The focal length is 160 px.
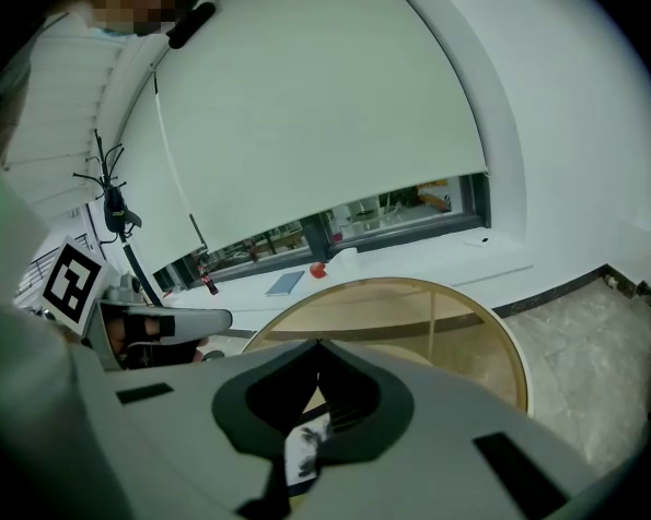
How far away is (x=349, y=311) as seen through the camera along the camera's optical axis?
0.53 meters

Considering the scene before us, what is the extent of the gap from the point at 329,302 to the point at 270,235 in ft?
4.00

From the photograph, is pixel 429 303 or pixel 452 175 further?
pixel 452 175

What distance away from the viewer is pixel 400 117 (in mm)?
507

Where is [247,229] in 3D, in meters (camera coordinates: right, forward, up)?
(-0.449, 0.901, 0.175)

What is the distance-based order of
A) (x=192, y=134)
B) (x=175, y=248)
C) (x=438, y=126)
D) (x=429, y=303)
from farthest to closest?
(x=175, y=248)
(x=192, y=134)
(x=438, y=126)
(x=429, y=303)

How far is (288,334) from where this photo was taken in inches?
18.80

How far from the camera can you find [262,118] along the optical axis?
618 millimetres

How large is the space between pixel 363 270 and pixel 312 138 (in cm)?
62.3

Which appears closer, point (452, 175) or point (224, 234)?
point (452, 175)

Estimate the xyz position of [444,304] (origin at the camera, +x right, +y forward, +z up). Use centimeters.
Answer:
(30.2, 36.1, -11.1)

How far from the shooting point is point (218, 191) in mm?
839

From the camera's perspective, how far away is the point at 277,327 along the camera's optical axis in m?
0.48

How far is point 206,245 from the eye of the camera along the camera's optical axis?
105.2 cm

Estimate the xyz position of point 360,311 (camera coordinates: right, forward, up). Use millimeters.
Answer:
(113, 514, -167)

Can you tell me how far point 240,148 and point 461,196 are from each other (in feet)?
4.12

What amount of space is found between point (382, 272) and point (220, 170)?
100.3cm

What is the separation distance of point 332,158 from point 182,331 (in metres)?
0.74

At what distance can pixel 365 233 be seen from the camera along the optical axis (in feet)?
3.42

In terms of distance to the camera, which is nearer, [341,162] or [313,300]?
[313,300]

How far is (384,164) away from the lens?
60.6 centimetres

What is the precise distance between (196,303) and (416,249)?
1.56 m

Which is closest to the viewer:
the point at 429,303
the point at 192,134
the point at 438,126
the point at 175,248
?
the point at 429,303
